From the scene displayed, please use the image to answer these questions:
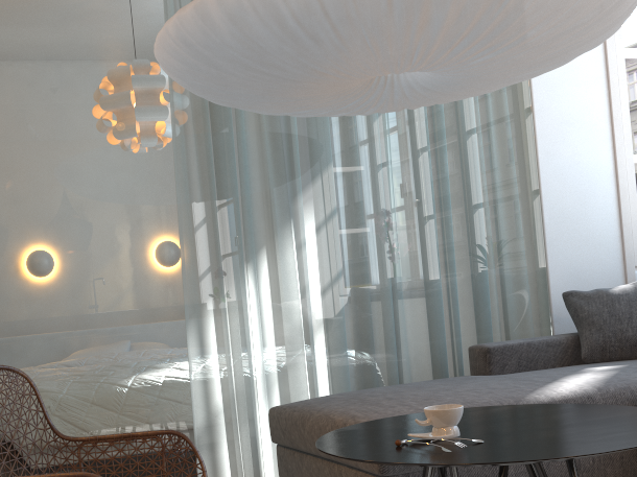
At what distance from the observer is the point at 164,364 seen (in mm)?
3737

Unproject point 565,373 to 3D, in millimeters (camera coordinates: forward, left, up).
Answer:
(3620, -949, -523)

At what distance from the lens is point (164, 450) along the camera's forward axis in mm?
2872

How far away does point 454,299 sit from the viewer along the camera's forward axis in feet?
14.2

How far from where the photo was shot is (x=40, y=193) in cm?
361

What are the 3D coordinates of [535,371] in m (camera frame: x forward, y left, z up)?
(3.88, -0.89, -0.55)

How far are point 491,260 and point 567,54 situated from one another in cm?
164

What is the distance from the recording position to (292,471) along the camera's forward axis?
3.50 metres

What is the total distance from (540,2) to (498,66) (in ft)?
1.22

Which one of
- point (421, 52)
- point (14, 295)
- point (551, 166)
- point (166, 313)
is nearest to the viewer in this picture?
point (421, 52)

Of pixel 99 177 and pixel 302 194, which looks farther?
pixel 302 194

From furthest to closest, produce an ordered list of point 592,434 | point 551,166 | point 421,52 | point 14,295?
point 551,166, point 14,295, point 421,52, point 592,434

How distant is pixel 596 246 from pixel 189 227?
207 cm

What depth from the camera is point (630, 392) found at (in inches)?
127

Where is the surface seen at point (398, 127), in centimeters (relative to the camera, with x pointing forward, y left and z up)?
(428, -36, 50)

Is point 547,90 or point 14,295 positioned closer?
point 14,295

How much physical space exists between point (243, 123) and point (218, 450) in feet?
4.56

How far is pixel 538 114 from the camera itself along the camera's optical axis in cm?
459

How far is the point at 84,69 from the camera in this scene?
12.2 ft

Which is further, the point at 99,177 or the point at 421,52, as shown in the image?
the point at 99,177

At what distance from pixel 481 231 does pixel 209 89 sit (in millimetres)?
1921

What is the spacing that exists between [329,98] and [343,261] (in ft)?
4.08

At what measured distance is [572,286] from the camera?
4583 millimetres
